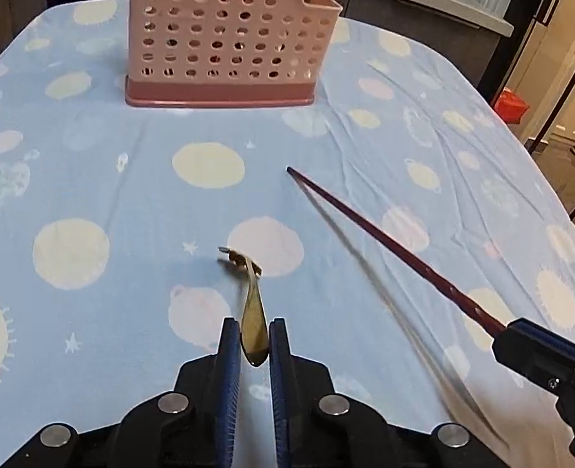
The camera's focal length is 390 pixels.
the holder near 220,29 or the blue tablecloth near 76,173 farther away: holder
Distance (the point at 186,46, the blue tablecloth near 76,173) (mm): 136
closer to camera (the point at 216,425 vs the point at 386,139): point at 216,425
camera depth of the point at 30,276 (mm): 187
